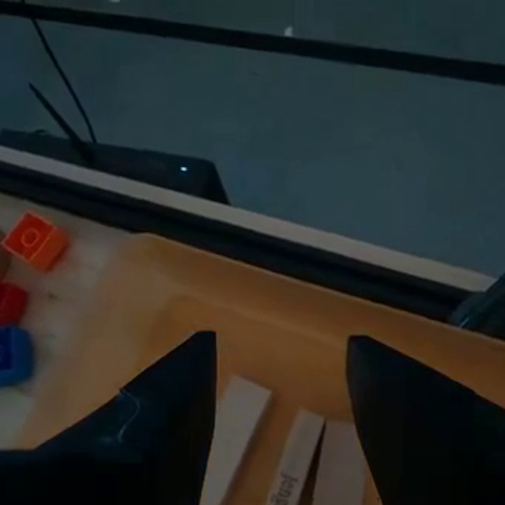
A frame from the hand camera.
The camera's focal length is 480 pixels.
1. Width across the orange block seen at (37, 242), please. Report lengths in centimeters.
3.9cm.
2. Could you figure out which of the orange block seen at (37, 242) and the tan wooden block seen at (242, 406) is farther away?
The orange block.
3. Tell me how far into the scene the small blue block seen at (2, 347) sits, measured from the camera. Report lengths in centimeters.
31.2cm.
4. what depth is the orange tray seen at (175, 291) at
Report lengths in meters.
0.326m.
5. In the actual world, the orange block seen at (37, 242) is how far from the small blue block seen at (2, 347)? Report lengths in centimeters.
7.7cm.
